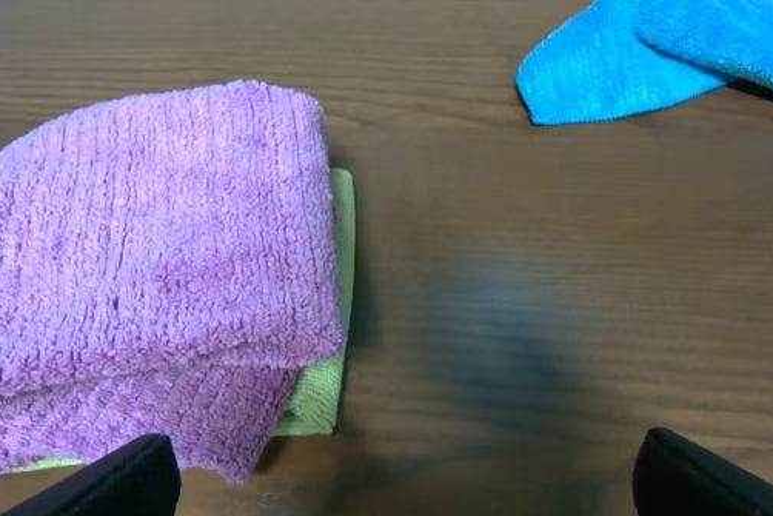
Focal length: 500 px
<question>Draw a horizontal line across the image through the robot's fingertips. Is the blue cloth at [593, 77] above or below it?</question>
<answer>Above.</answer>
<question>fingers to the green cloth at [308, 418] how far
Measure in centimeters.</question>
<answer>About 9.9 centimeters.</answer>
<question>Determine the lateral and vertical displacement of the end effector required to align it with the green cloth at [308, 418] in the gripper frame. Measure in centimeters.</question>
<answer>Left: 3.2 centimeters, down: 5.7 centimeters.</answer>
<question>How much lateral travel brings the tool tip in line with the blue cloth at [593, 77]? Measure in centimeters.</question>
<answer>Right: 11.5 centimeters.</answer>
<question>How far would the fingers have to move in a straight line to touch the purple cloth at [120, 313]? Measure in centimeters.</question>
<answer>About 10.5 centimeters.</answer>
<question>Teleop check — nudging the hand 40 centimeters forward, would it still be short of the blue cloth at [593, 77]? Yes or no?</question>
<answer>No.</answer>
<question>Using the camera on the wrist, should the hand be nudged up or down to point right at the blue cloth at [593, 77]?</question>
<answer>Up.</answer>
